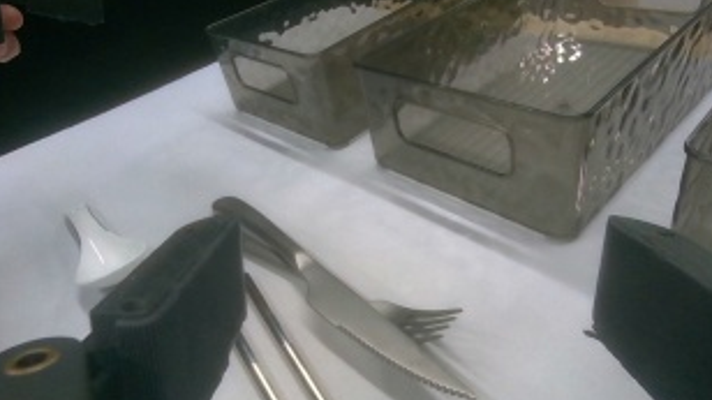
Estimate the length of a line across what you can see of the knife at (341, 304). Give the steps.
Physical size: about 1.8 cm
Edges: (329, 319), (353, 291)
Apparent size = sqrt((353 - 329)^2 + (319 - 291)^2) = 37 px
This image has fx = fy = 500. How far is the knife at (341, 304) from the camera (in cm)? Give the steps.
Depth = focal length * physical size / apparent size = 500 * 1.8 / 37 = 24.3 cm
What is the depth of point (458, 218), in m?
0.298
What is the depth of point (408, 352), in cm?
20.9
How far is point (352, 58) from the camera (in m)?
0.357
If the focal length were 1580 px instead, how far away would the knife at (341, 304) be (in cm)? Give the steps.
Depth = focal length * physical size / apparent size = 1580 * 1.8 / 37 = 76.9 cm
